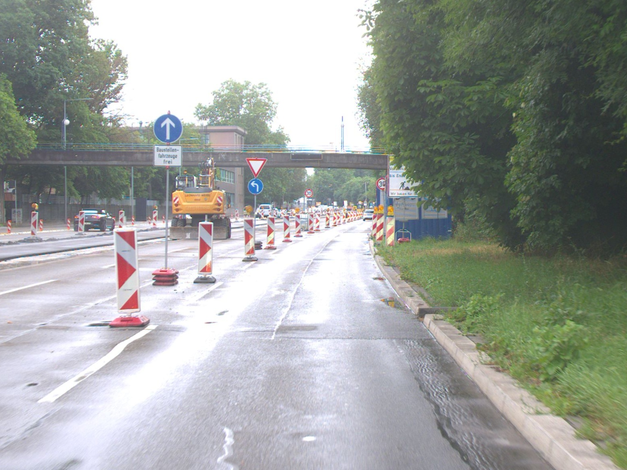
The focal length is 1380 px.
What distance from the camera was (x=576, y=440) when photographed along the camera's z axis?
8.36 meters

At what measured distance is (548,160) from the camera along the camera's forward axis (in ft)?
73.4

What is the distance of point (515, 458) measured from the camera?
848 centimetres

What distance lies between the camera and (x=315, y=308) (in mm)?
20561

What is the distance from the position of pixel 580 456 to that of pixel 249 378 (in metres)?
4.91

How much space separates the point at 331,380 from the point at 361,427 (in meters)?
2.70

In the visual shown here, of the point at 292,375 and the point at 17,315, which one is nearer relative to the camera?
the point at 292,375

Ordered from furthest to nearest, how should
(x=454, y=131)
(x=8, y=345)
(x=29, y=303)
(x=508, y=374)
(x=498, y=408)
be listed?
(x=454, y=131)
(x=29, y=303)
(x=8, y=345)
(x=508, y=374)
(x=498, y=408)

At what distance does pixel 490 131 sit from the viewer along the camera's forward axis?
28.6 metres

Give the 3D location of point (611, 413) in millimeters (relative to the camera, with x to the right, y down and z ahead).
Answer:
(1898, 1128, 8747)

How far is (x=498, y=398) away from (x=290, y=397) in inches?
65.8

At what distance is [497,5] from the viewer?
1824 cm

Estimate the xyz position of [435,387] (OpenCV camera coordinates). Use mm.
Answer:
(1053, 1308, 11893)

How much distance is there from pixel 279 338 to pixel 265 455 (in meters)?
7.77

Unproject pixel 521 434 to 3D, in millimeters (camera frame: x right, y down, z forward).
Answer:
(1427, 1362, 9459)

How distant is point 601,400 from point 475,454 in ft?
3.45

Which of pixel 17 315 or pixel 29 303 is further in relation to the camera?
pixel 29 303

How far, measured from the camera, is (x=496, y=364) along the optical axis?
1223cm

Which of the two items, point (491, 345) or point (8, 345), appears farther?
point (8, 345)

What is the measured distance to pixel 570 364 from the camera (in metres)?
10.7

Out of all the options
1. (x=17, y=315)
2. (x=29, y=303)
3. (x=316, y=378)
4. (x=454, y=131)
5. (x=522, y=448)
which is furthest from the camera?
(x=454, y=131)

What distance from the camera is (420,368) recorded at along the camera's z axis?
13249 mm

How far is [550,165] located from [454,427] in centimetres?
1306
